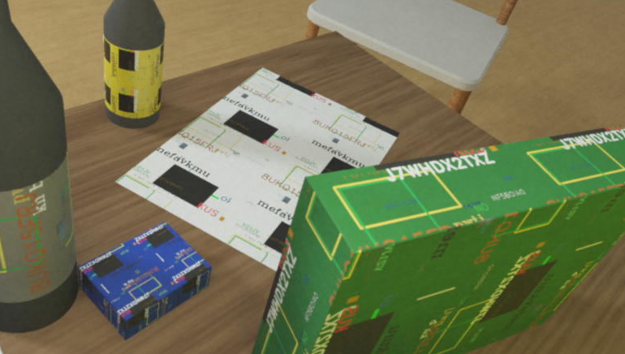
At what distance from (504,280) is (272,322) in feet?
0.56

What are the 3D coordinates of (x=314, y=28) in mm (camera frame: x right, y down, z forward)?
(5, -355, 1325)

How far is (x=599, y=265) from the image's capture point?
62.7 centimetres

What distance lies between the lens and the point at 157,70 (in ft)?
1.92

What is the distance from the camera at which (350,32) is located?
1.28 metres

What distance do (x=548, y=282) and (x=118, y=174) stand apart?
41.2 centimetres

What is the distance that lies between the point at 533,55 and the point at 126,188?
2.40 metres

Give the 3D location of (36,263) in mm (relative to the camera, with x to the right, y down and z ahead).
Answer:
(-187, 59, 374)

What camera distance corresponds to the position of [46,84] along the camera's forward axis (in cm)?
31.8

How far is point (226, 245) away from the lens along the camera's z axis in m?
0.52

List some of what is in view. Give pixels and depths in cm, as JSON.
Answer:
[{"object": "box", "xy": [445, 252], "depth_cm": 32.6}]

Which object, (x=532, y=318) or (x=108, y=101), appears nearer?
(x=532, y=318)

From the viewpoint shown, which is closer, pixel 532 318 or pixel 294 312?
pixel 294 312

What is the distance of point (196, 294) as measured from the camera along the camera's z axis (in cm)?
47.7

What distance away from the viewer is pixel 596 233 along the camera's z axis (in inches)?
16.69

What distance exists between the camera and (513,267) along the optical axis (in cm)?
39.5

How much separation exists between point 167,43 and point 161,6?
26.8cm

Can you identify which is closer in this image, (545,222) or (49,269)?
(545,222)
